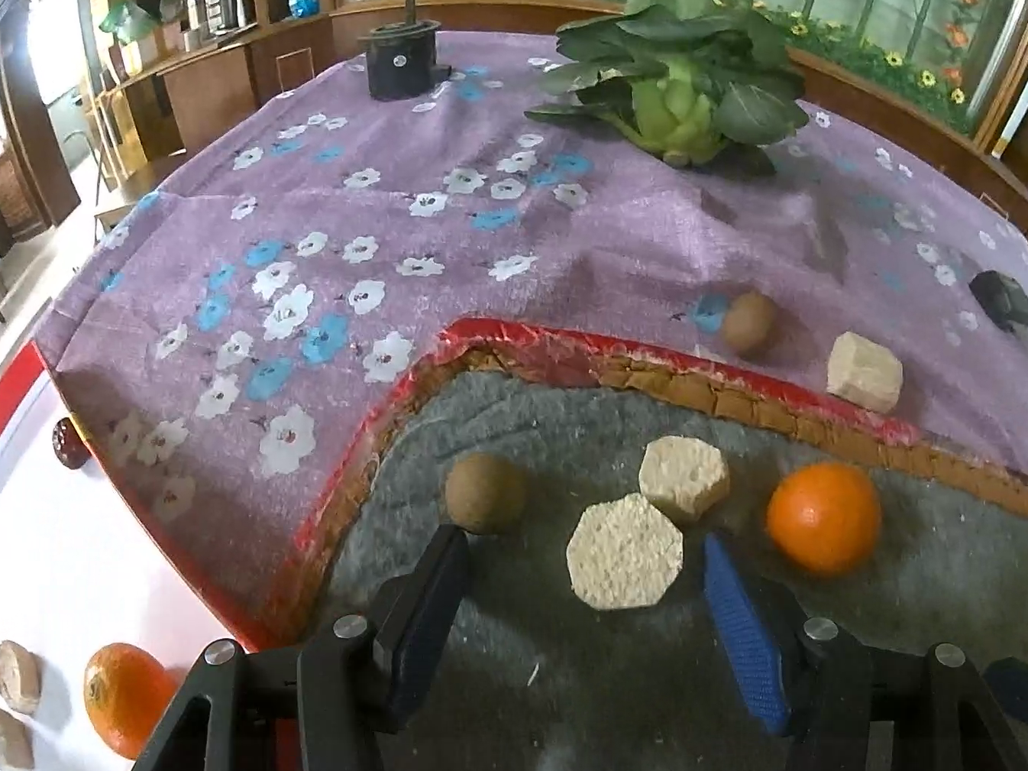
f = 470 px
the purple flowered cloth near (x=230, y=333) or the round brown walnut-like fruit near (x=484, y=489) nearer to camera round brown walnut-like fruit
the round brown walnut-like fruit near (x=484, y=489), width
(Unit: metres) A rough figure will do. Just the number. 0.02
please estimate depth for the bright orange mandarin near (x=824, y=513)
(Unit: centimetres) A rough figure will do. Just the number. 12
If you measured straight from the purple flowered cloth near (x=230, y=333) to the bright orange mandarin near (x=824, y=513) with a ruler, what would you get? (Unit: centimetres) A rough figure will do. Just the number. 23
